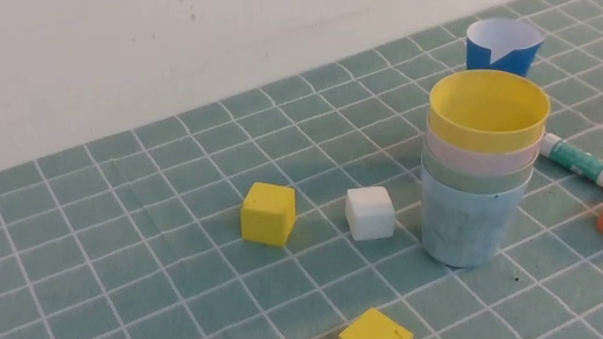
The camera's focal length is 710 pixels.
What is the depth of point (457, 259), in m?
0.545
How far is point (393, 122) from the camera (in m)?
0.712
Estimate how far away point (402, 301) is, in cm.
53.6
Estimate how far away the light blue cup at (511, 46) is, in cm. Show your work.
Real span ≈ 5.4 cm
Endpoints: (467, 40), (537, 50)
Span in the image = √((537 − 467)² + (50 − 40)²) = 71 px
Distance from the camera = focal length × real span ÷ span in the image = 710 × 5.4 ÷ 71 = 54.0 cm
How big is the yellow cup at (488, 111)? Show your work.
Real span ≈ 7.5 cm
Endpoints: (430, 106), (548, 117)
Span in the image = √((548 − 430)² + (117 − 106)²) = 119 px
